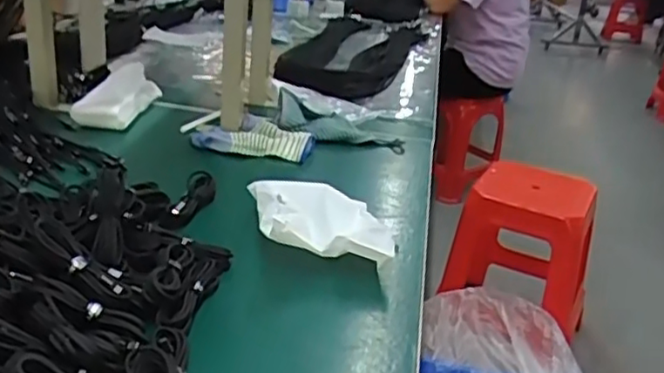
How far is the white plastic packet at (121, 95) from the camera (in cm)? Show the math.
Endpoints: (75, 122), (144, 66)
True span ≈ 14.4 cm
Span in pixels = √((144 - 75)² + (122 - 66)²) = 89 px
Focal length ≈ 660 px
Distance = focal length · true span / span in pixels = 660 · 14.4 / 89 = 106.8 cm
